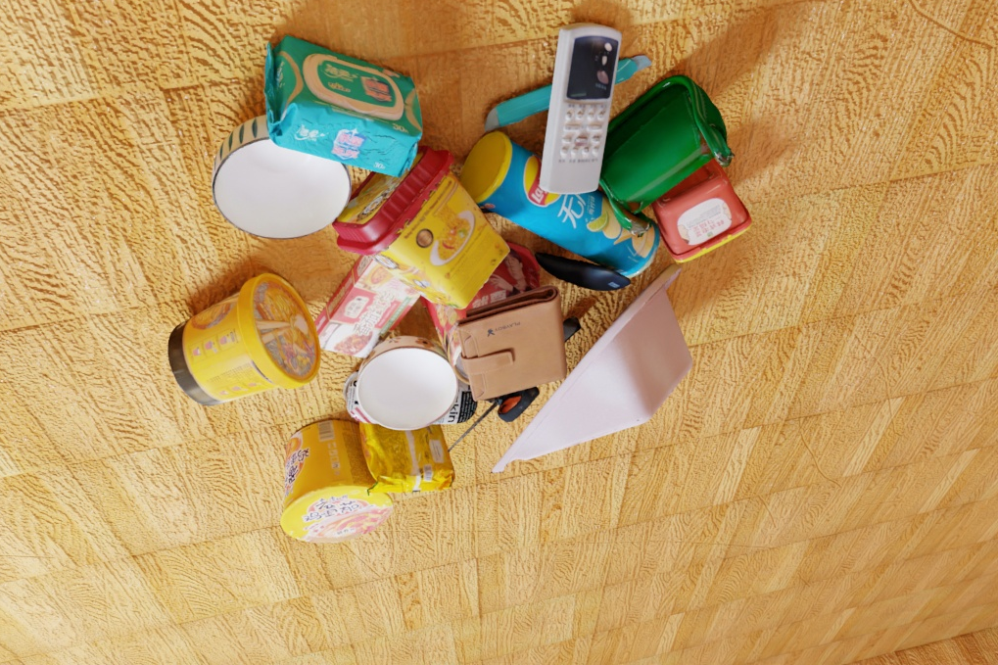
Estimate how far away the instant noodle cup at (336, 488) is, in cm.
113.9
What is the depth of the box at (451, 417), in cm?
109.3
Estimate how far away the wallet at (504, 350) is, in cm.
90.1
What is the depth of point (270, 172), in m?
0.748
